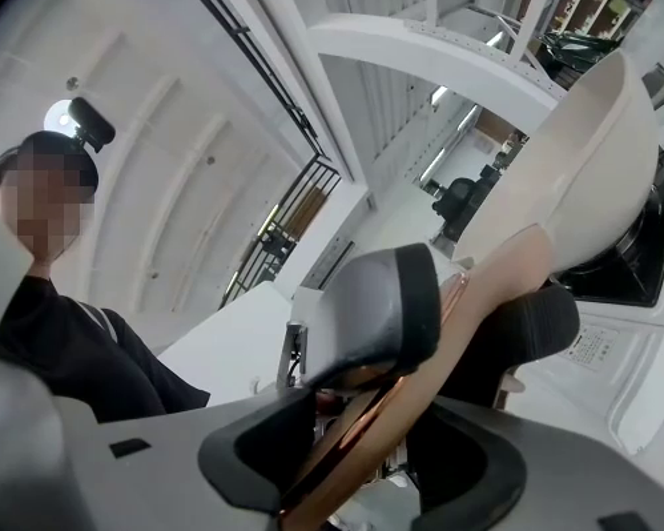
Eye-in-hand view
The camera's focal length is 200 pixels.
Check if the surface at (402, 131) is closer to camera than the surface at (365, 144). Reply YES or NO.
=> NO
So how far away from us is the surface at (272, 137) in this picture?
=> 4.05 m
Could you estimate how far the surface at (447, 128) is from the camera?
=> 4.32 m
Could you tell me how far apart the surface at (365, 144) and the surface at (212, 237) really are?
=> 4.85 m
